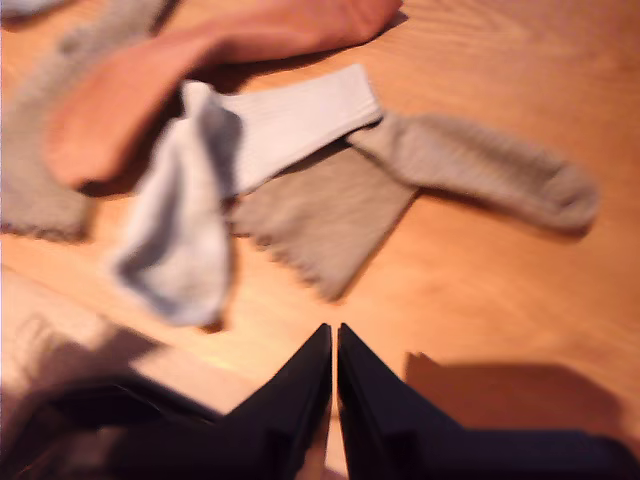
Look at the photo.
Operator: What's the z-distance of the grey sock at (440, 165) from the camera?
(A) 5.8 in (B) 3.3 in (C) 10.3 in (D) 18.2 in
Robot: C
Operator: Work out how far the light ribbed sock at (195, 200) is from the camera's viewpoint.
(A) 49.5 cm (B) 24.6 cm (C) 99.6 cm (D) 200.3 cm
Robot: B
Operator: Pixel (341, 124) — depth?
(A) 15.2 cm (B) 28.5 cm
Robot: B
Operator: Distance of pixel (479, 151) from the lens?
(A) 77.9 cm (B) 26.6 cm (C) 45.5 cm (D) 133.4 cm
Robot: B
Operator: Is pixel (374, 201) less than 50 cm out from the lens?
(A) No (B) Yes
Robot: B
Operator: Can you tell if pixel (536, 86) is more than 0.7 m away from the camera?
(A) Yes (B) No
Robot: B
